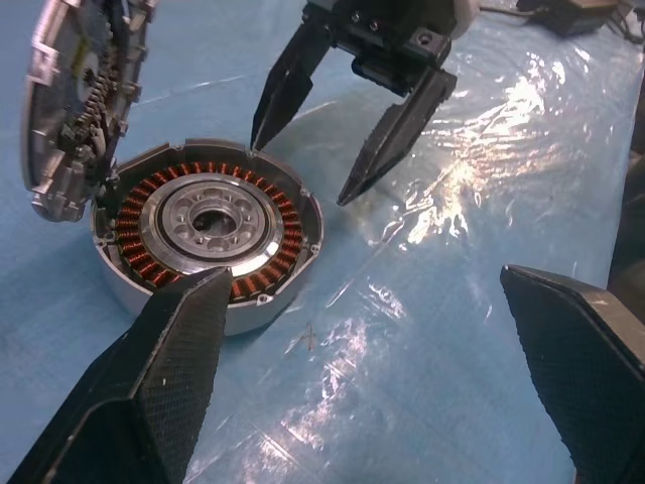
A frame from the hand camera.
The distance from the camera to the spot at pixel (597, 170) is 38 cm.
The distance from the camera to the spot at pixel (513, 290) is 9 cm.
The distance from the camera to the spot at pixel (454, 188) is 29 cm.
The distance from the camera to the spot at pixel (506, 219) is 29 cm.
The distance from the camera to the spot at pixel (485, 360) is 20 cm.
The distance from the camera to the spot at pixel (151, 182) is 18 cm.
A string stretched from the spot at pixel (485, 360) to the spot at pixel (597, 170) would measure 28 cm.
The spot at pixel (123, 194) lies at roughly 17 cm from the camera.
